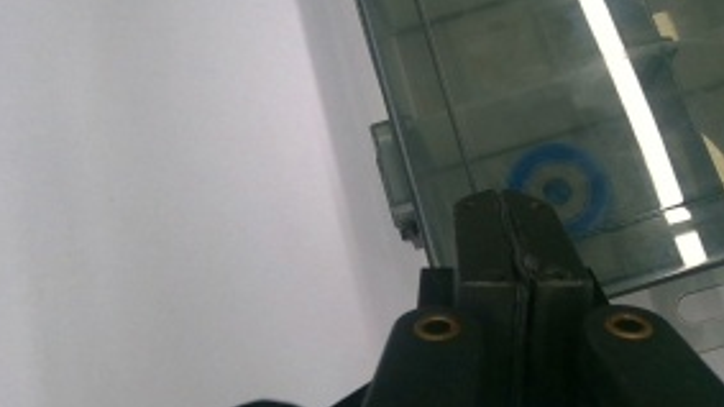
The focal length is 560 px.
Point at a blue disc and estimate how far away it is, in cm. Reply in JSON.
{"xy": [556, 167], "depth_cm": 15.8}
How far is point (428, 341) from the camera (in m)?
0.069
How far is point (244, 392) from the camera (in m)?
0.163
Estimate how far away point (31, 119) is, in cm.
18.7
